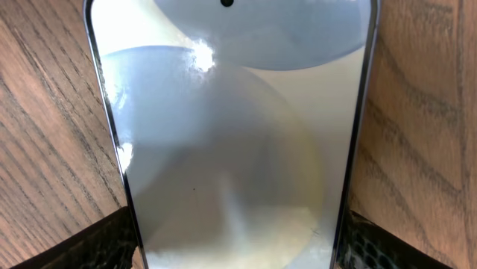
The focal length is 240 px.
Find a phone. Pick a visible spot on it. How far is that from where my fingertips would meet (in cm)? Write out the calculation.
Where the fingertips would meet: at (236, 220), depth ≈ 9.5 cm
Phone: at (232, 77), depth ≈ 6.5 cm
Forward = object depth - fingertip depth = 6.5 - 9.5 = -3.0 cm
Right of the fingertips ≈ -0.1 cm
Down from the fingertips ≈ -4.9 cm
Straight-line distance = √(forward² + right² + down²) = √((-3.0)² + (-0.1)² + (-4.9)²) = 5.7 cm
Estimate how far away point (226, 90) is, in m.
0.067
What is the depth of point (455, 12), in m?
0.070
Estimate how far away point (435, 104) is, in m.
0.080
